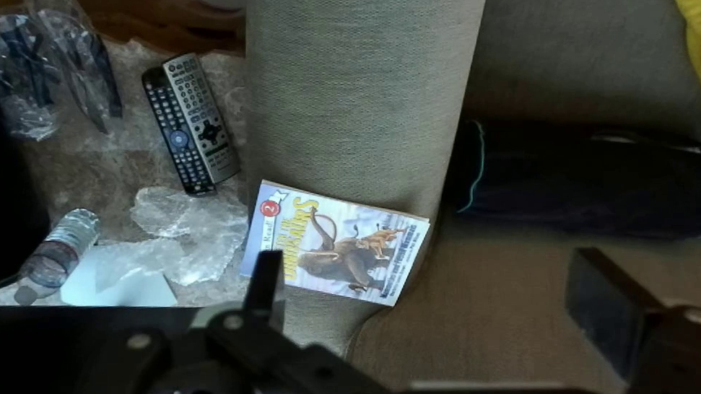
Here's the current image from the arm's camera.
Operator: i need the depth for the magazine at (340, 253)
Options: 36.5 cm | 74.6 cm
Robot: 74.6 cm
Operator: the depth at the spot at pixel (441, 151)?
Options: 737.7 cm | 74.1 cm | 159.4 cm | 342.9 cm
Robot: 74.1 cm
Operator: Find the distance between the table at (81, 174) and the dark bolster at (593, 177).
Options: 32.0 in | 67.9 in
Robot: 32.0 in
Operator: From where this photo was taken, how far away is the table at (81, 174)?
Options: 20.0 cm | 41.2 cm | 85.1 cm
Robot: 85.1 cm
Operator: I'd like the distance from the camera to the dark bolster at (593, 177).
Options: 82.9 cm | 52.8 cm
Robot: 82.9 cm
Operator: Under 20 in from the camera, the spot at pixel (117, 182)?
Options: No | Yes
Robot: No
